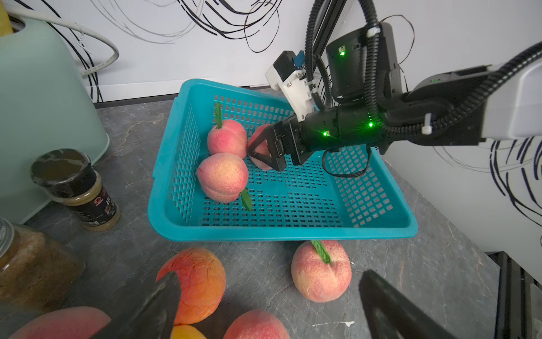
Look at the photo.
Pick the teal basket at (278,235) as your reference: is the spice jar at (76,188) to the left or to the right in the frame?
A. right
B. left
B
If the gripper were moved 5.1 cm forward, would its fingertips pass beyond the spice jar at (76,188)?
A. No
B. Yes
A
